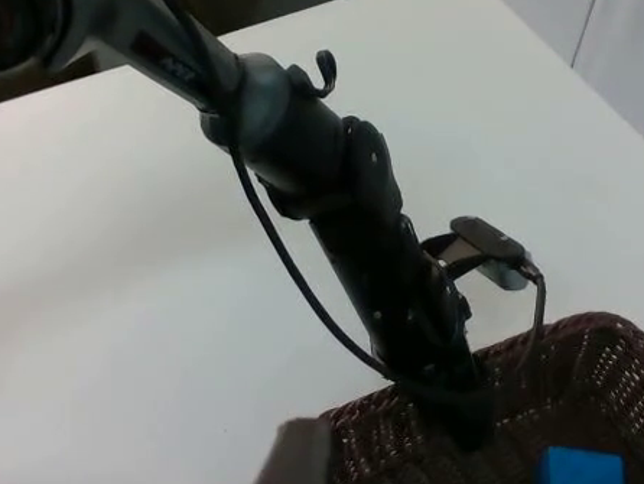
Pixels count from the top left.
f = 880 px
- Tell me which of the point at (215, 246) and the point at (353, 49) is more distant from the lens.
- The point at (353, 49)
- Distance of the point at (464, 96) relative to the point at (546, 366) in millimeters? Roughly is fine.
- 359 millimetres
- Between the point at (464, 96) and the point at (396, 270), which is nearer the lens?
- The point at (396, 270)
